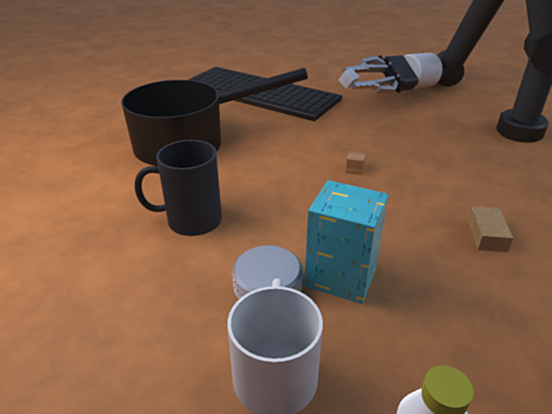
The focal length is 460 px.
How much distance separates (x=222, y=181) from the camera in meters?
0.77

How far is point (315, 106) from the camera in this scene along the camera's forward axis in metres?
0.97

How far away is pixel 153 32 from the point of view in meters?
1.48

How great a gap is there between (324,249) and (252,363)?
17.5cm

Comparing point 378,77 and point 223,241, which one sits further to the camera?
point 378,77

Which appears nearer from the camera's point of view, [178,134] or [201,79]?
[178,134]

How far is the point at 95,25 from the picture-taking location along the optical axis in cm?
154.9

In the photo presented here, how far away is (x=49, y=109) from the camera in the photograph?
3.297 feet

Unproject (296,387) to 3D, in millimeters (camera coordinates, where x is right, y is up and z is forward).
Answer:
(18, -163, 415)

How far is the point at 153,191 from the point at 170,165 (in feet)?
0.35

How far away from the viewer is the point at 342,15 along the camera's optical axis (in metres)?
1.66

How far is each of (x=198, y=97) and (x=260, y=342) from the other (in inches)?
21.71

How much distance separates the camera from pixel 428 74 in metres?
1.00

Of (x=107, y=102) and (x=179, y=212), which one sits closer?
(x=179, y=212)

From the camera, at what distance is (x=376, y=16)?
163.6 cm

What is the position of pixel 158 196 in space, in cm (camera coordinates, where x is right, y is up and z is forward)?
(-18.8, 1.7, 73.5)

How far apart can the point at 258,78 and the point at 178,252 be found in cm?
61.3
